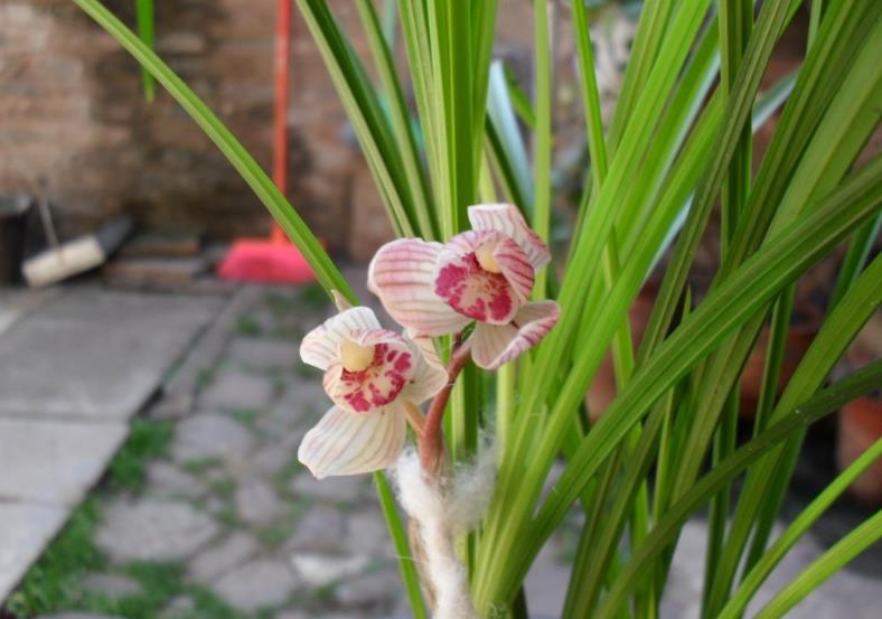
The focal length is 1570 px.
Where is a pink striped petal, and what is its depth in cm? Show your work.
Position in the image: (354, 441)
Endpoints: (297, 457), (405, 428)
Size in the image = √((405 − 297)² + (457 − 428)²) = 112 px
Physical size ≈ 2.6 cm
Depth = focal length × physical size / size in the image = 1570 × 2.6 / 112 = 36.4 cm
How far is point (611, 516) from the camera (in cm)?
40.3
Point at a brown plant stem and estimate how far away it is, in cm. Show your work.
Position in the image: (438, 413)
Endpoints: (427, 476), (460, 339)
Size in the image = √((460 − 427)² + (476 − 339)²) = 141 px
Physical size ≈ 3.4 cm
Depth = focal length × physical size / size in the image = 1570 × 3.4 / 141 = 37.9 cm
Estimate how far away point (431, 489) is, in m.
0.389
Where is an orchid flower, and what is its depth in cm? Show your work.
Position in the image: (470, 284)
Endpoints: (369, 273), (555, 302)
Size in the image = √((555 − 369)² + (302 − 273)²) = 188 px
Physical size ≈ 4.2 cm
Depth = focal length × physical size / size in the image = 1570 × 4.2 / 188 = 35.1 cm
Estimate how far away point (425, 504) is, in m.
0.390
